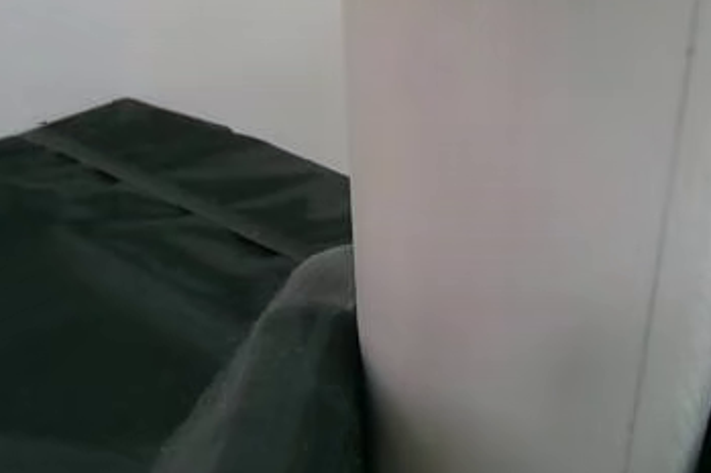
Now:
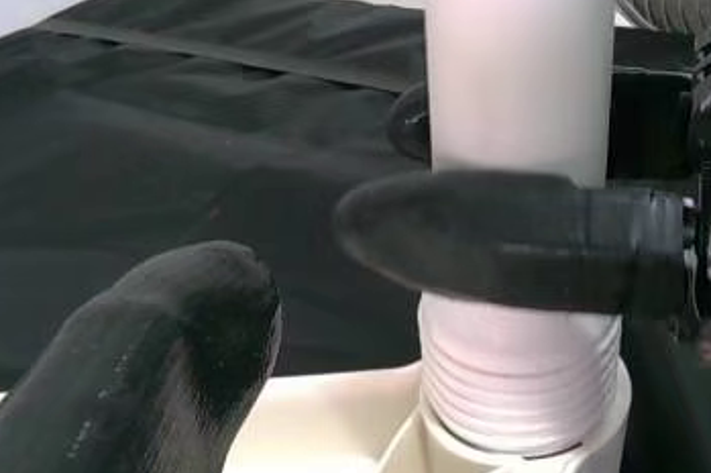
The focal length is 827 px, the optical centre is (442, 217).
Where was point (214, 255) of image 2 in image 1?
on the gripper
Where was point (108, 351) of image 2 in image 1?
on the gripper
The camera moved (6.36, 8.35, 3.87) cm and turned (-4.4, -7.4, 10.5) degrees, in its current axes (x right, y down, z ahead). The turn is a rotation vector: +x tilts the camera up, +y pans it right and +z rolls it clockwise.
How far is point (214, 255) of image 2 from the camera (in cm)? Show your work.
In image 1: it moves with the camera, so can't triangulate
Depth by eye ≈ 8.9 cm
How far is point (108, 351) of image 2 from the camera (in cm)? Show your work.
In image 1: it moves with the camera, so can't triangulate
Depth by eye ≈ 6.8 cm
